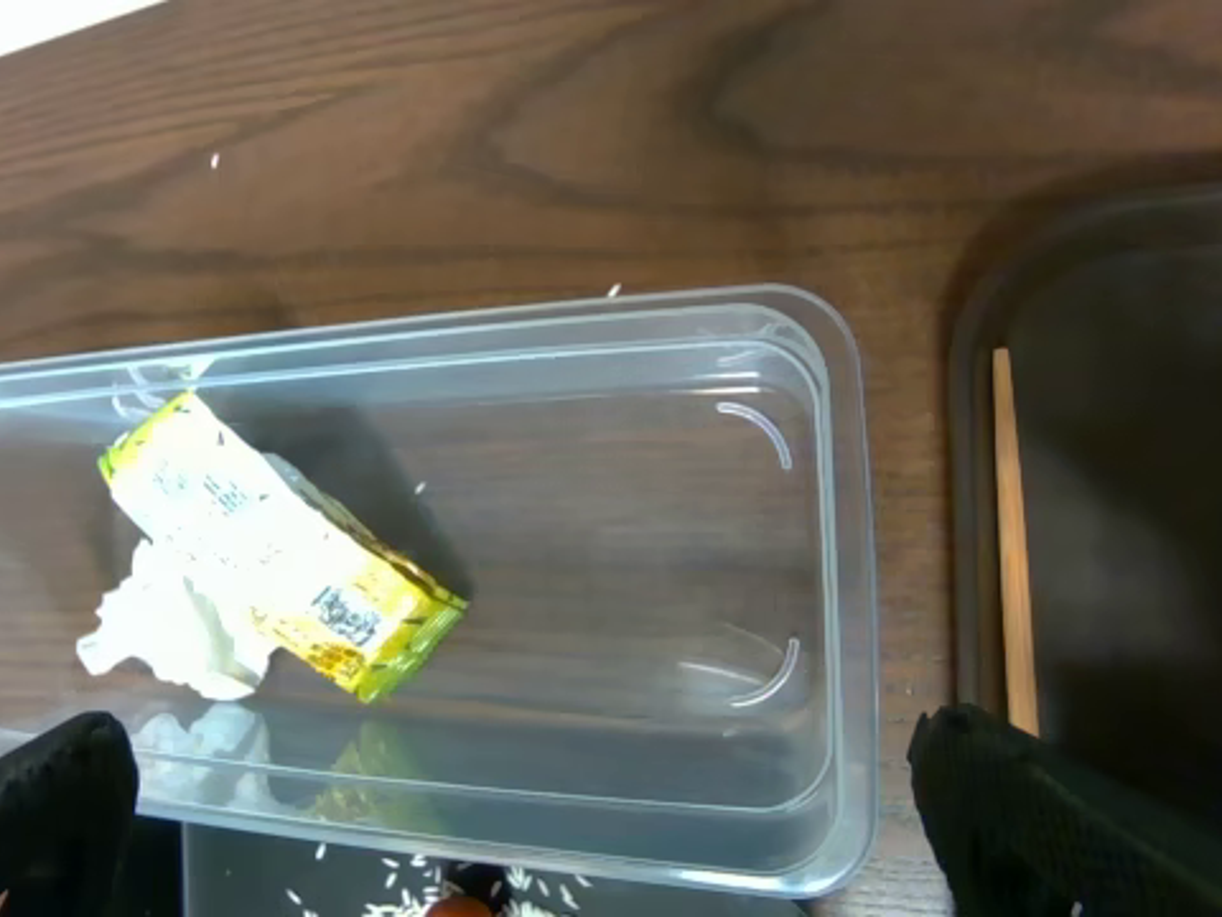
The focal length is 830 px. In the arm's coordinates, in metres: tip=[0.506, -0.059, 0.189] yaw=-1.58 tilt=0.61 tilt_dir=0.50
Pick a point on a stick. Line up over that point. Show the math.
Stick: at (1009, 467)
Spot straight below the gripper: (709, 601)
Offset right in the image: about 0.090 m
Offset up in the image: about 0.043 m
Image right, in the arm's axes = (cos(yaw), sin(yaw)) = (cos(-1.58), sin(-1.58)) = (-0.009, -1.000)
Image up, in the arm's axes = (-sin(yaw), cos(yaw)) = (1.000, -0.009)
Move = offset right * image right + offset up * image up = 0.090 * (-0.009, -1.000) + 0.043 * (1.000, -0.009) = (0.042, -0.090) m
New position = tip + move = (0.506, -0.059) + (0.042, -0.090) = (0.548, -0.149) m
Length of the move = sqrt(0.042^2 + (-0.090)^2) = 0.099 m
Already lined up (within 0.02 m)? 0.099 >= 0.02, so no
